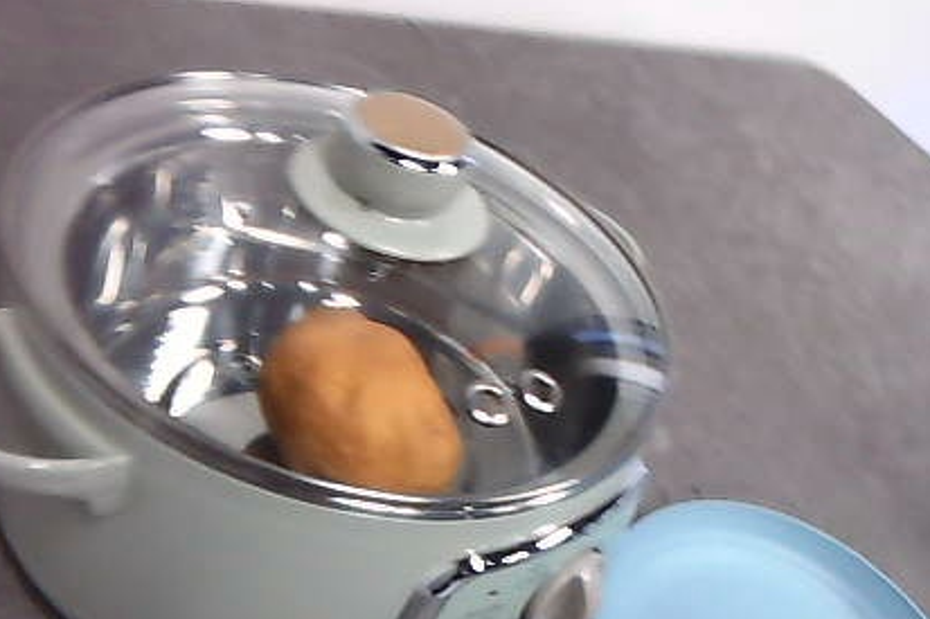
The physical width of the knob comes out to 6 cm.
The distance between the lens and the potato is 37 cm.
